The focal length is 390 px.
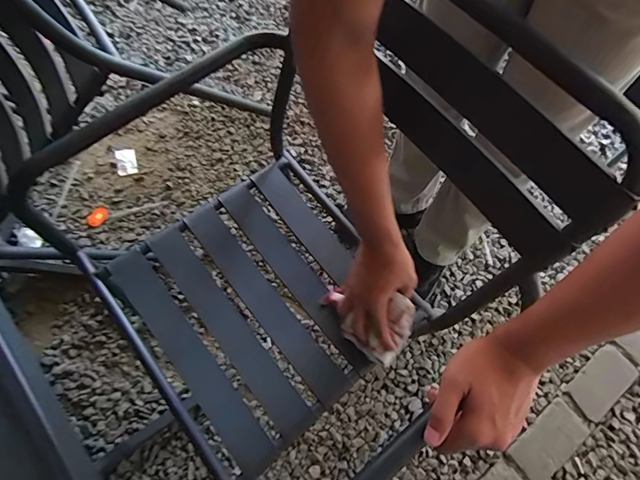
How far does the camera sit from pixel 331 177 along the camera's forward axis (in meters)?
1.215

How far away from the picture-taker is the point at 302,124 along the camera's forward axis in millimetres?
1265

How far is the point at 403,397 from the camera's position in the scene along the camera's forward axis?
1.004 m

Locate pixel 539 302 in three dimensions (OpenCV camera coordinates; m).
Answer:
(0.197, 0.056, 0.351)

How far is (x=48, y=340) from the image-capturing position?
101.0cm

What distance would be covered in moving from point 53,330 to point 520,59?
1214 millimetres

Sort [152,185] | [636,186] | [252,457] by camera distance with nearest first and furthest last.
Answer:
[636,186] < [252,457] < [152,185]

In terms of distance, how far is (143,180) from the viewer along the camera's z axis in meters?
1.192

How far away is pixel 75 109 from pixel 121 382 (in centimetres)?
67.7

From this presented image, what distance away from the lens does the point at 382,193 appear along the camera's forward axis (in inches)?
19.57

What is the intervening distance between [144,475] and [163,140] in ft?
3.026

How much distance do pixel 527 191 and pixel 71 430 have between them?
106.5 centimetres

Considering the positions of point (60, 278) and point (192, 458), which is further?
point (60, 278)

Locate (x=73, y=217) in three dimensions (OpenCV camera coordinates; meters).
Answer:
(-0.705, -0.064, 1.121)

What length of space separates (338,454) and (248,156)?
87.2 centimetres

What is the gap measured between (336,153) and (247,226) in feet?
0.969

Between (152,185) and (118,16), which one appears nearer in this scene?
(152,185)

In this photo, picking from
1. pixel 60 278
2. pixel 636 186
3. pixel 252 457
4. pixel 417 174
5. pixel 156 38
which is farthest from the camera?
pixel 156 38

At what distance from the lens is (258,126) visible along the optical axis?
1.258 meters

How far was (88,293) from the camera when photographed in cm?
104.6

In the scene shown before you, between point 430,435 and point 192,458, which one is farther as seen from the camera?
point 192,458

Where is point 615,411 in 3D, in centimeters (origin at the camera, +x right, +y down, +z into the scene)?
(78.1, 45.3, 103.5)

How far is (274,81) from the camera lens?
52.28 inches
